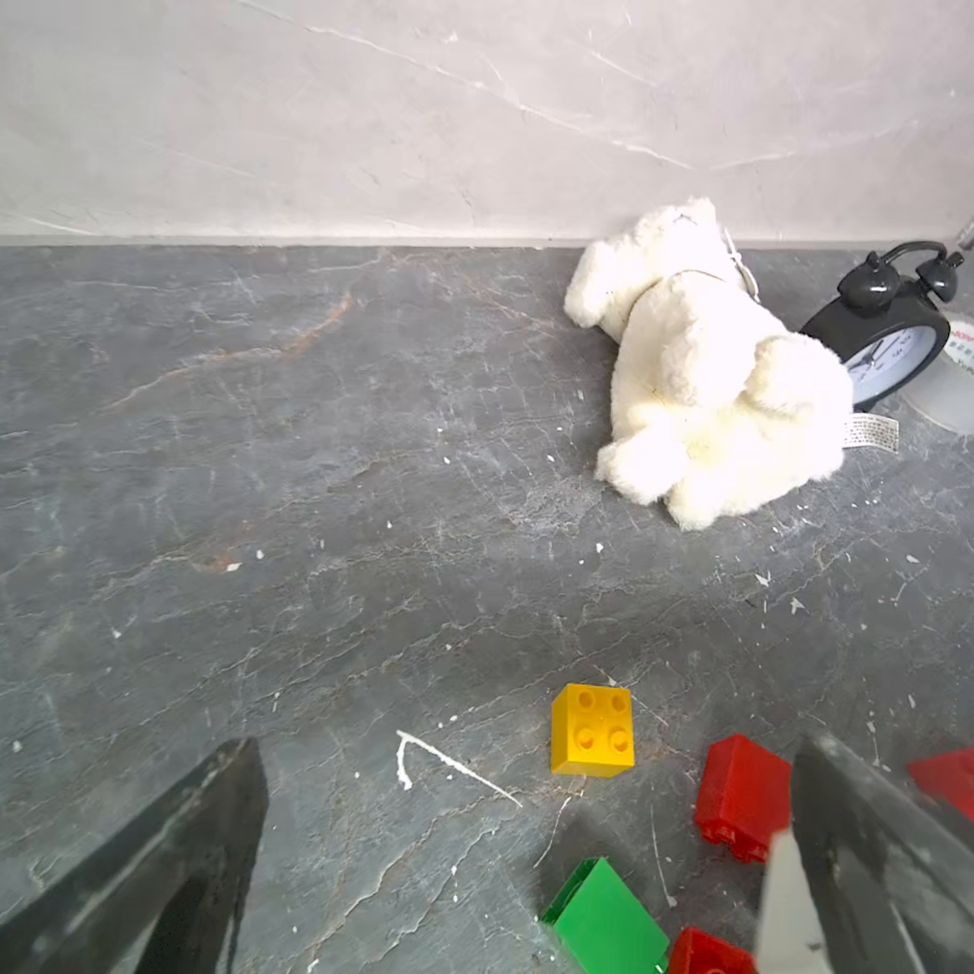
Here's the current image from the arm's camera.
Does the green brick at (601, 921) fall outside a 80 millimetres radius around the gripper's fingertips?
Yes
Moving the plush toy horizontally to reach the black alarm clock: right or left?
right
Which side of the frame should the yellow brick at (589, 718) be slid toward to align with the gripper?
left
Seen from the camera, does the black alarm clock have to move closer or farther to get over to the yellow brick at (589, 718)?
closer
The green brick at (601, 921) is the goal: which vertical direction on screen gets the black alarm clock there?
down
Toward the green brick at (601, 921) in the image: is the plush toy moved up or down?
down
